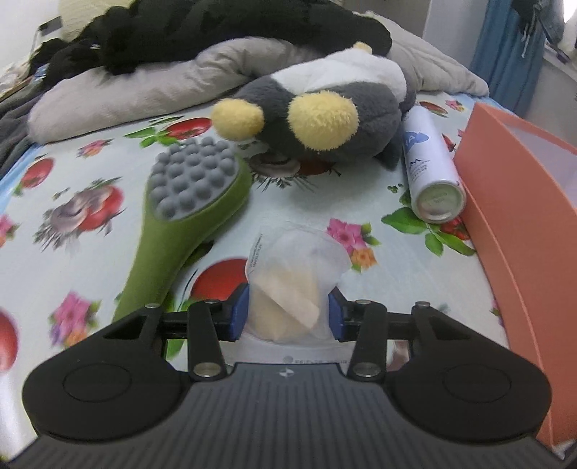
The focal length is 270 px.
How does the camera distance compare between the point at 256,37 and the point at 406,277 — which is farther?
the point at 256,37

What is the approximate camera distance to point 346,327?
101mm

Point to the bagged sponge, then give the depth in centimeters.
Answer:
[288, 288], 13.9 centimeters

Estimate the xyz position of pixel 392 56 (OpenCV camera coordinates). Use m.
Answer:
(0.225, -0.371, 0.467)

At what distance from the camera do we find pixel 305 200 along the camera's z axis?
0.893ft

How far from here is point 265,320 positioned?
0.134 meters

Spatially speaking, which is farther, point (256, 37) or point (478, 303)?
point (256, 37)

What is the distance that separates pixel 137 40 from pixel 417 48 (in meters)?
0.823

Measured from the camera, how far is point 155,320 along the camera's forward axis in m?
0.081

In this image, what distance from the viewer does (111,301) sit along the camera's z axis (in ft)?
0.598

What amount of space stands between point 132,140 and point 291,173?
0.764ft

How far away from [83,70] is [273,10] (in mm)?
457

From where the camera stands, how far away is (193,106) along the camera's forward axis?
396mm

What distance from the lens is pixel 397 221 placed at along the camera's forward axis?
0.264m

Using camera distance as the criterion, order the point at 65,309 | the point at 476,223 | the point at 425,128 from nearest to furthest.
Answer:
1. the point at 65,309
2. the point at 476,223
3. the point at 425,128

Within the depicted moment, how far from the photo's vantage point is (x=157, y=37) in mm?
359

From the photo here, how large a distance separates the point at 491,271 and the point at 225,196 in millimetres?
267

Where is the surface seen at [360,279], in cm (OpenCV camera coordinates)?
(5.9, 4.3, 21.5)
